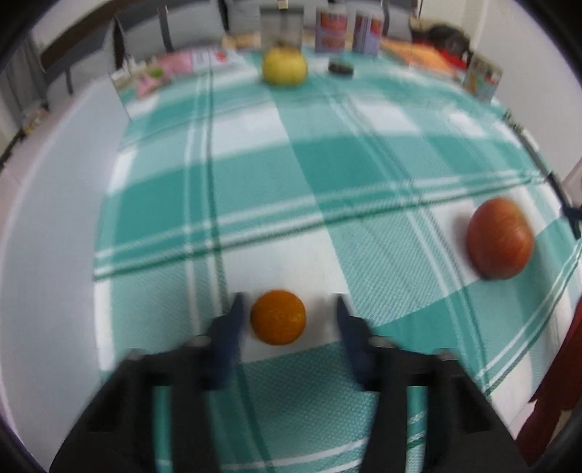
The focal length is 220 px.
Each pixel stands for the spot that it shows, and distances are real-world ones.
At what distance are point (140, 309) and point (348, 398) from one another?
0.153 meters

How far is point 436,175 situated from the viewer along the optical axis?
188mm

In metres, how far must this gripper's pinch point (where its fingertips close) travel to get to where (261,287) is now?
0.021

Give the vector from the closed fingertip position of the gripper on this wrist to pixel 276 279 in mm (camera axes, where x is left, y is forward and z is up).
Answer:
(7, 14, 10)

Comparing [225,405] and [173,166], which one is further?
[173,166]

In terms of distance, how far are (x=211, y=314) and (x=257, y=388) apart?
55mm

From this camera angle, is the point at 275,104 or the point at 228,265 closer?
the point at 228,265

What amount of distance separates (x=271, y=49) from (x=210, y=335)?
1.592 feet

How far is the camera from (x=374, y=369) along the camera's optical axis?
66mm

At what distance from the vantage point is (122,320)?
128mm

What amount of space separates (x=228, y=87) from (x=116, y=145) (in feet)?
0.601

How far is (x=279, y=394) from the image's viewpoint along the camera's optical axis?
0.111m

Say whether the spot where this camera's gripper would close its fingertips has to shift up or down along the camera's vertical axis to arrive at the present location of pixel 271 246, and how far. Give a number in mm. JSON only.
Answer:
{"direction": "up", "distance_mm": 31}

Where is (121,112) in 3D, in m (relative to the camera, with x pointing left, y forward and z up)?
(0.243, 0.217, 0.187)

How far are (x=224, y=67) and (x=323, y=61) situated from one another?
0.189 meters

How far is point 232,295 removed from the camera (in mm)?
140

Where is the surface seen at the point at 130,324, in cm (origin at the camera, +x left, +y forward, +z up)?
(11.7, 12.7, -6.2)

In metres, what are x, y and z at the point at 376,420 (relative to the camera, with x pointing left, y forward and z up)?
(-0.023, 0.042, -0.048)

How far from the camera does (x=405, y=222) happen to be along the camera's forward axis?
162 millimetres

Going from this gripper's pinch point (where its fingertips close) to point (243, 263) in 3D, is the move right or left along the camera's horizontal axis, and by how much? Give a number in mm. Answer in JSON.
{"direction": "left", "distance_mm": 30}

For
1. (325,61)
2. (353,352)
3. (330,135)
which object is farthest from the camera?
(325,61)

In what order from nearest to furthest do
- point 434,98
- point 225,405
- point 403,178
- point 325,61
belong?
point 225,405 < point 403,178 < point 434,98 < point 325,61

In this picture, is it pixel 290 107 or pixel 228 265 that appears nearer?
pixel 228 265

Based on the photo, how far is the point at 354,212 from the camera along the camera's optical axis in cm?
16.6

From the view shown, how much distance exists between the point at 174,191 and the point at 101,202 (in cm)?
9.6

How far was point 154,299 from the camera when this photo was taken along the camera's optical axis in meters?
0.137

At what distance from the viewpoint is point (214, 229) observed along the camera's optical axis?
0.162 m
